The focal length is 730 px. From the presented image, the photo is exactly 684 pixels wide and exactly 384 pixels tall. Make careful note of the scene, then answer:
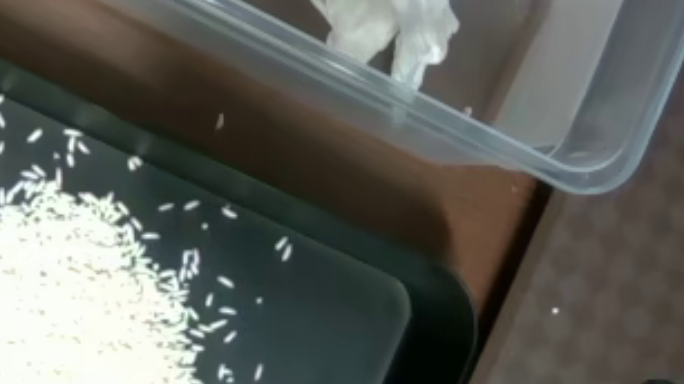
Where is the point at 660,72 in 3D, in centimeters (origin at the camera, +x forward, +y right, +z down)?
(23.5, 9.8, -3.7)

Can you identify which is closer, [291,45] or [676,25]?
[291,45]

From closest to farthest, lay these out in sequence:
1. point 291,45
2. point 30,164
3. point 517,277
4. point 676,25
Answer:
point 291,45
point 676,25
point 30,164
point 517,277

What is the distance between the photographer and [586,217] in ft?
1.09

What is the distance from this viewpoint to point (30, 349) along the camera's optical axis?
0.27m

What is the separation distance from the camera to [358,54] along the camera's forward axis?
0.27 metres

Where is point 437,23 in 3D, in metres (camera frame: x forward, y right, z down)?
(0.271, 0.034, -0.062)

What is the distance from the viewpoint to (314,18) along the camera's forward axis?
28.9cm

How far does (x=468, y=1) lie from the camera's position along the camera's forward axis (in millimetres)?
318

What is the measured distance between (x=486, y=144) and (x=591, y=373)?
0.16m

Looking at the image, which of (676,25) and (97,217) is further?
(97,217)

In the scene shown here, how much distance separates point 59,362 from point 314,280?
4.10 inches

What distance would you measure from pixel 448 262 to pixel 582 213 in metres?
0.07

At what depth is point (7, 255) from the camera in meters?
0.26

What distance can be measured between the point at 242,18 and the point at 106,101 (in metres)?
0.10

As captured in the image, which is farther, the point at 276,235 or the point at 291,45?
the point at 276,235

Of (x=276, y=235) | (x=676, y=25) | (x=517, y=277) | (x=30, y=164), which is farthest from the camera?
(x=517, y=277)

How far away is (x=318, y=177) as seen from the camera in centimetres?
30.0

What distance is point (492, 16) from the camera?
0.32m

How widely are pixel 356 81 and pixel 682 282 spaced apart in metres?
0.21

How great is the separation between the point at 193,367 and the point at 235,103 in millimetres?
106

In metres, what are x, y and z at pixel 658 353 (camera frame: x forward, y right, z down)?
(0.342, 0.140, 0.072)

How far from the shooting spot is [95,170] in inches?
10.73
